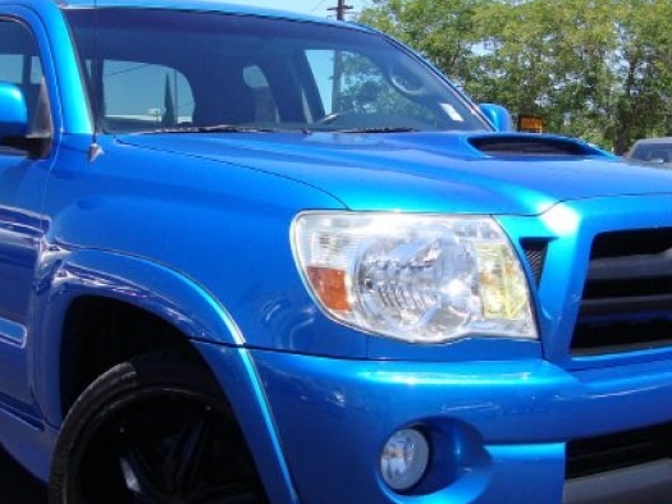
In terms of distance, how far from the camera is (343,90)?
177 inches

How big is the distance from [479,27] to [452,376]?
3949cm

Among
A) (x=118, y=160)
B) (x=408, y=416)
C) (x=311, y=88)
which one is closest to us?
(x=408, y=416)

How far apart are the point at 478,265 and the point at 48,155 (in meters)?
1.55

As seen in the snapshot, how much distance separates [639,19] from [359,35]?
37.5 metres

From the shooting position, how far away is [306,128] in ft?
13.1

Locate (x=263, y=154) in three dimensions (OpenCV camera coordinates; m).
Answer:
(-0.20, -0.26, 3.23)

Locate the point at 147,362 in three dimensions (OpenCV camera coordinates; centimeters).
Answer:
(-49, 29, 311)

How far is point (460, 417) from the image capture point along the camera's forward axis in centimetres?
260

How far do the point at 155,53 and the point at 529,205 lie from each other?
5.59ft

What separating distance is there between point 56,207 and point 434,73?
194cm

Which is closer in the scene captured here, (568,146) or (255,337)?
(255,337)

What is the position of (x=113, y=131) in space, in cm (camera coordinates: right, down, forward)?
(-68, -37, 369)

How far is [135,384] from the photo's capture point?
10.2 feet

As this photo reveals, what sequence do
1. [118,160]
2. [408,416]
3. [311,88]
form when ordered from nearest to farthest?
[408,416], [118,160], [311,88]

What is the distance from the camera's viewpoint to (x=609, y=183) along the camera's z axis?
3093 millimetres

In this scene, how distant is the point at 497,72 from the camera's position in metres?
41.6

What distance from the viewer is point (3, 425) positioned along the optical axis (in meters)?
3.91

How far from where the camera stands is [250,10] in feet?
15.1

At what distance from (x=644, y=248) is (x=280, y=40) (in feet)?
6.41

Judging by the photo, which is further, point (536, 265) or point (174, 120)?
point (174, 120)

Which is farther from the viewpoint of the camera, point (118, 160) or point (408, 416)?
point (118, 160)

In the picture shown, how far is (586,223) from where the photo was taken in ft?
9.34
